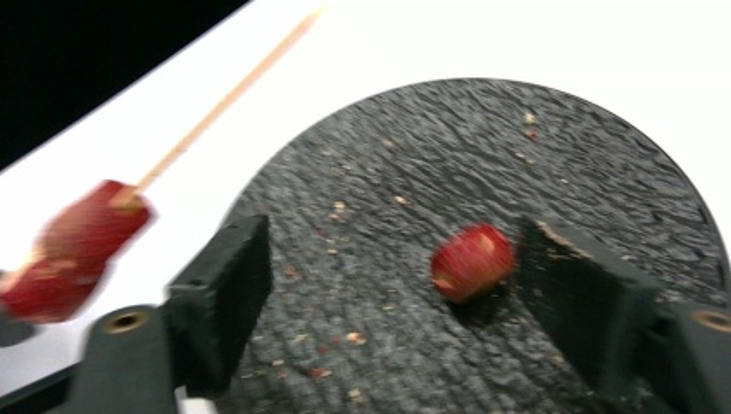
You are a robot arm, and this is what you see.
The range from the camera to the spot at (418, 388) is 5.3 inches.
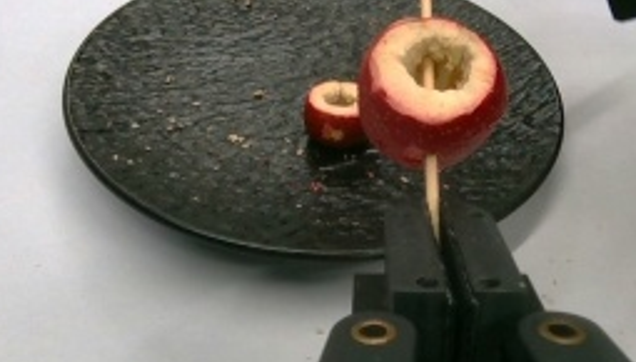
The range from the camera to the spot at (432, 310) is 3.0 inches.
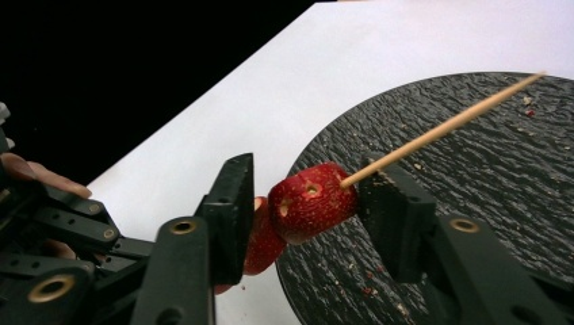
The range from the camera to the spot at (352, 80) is 12.6 inches.
